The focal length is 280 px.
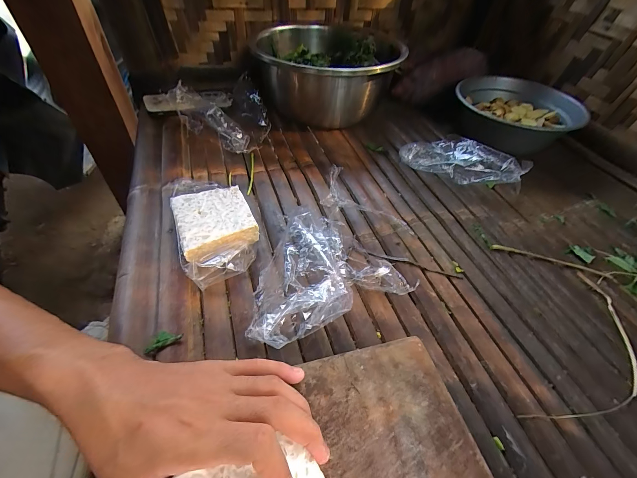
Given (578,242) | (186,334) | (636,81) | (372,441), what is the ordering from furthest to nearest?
1. (636,81)
2. (578,242)
3. (186,334)
4. (372,441)

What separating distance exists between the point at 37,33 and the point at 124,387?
779 millimetres

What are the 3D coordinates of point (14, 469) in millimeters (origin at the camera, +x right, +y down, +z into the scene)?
(-282, 214, 256)

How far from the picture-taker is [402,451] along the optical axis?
0.215 metres

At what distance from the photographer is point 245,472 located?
17.1 centimetres

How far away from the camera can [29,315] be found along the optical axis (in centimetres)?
21.6

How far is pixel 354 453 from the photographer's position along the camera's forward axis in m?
0.210

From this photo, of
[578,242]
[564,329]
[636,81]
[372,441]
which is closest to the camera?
[372,441]

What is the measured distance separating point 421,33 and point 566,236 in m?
0.636

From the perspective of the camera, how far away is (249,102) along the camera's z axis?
0.558 metres

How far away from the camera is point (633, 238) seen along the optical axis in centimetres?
42.5

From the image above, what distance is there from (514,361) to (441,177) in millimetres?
310

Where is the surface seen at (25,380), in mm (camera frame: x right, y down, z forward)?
(-190, 92, 179)

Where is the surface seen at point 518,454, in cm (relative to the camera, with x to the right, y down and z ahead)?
(17.6, 19.0, 24.3)

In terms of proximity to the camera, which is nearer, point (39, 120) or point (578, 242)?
point (578, 242)

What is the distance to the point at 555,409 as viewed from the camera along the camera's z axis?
268 mm

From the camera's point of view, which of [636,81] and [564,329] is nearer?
[564,329]

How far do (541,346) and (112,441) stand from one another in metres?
0.400

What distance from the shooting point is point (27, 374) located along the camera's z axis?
0.586 feet

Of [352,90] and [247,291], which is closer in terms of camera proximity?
[247,291]

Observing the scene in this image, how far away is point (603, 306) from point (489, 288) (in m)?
0.136

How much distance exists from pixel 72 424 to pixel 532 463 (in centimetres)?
35.3

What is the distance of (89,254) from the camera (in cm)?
95.1
